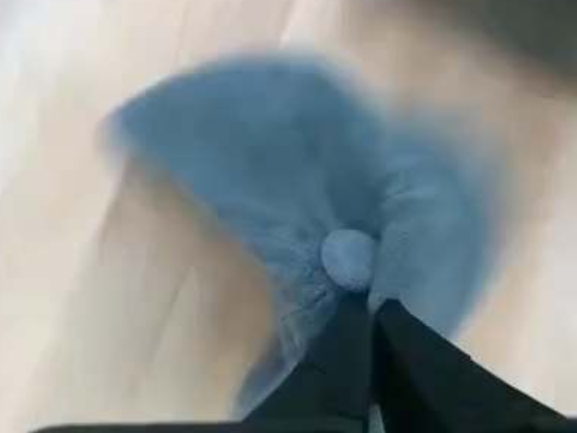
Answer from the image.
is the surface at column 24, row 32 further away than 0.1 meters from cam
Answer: Yes.
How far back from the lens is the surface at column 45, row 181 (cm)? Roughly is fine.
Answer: 24 centimeters.
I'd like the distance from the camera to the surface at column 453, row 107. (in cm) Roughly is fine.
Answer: 28 centimeters.
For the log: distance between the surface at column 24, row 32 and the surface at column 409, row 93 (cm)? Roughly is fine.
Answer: 20 centimeters.
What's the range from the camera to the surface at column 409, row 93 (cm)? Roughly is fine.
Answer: 28 centimeters.
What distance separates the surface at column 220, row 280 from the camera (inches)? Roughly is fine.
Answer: 9 inches.
